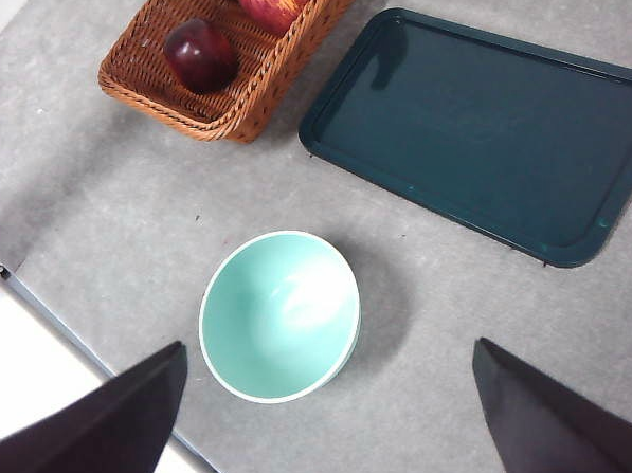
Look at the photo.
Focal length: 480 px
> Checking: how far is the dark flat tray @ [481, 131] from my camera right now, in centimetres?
The depth of the dark flat tray @ [481, 131] is 38.3 cm.
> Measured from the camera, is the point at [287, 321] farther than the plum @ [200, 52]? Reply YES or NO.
NO
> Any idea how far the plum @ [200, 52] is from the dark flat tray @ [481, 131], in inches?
In the real scene, the plum @ [200, 52] and the dark flat tray @ [481, 131] are separated by 10.4 in, point to point.
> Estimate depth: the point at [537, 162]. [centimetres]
Relative to the camera, the point at [537, 162] sits at a depth of 35.8 cm.
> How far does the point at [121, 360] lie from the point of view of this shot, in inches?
The distance between the lens and the point at [121, 360] is 16.7 in.
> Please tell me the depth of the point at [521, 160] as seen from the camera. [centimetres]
The distance from the camera to the point at [521, 160] is 36.2 cm.
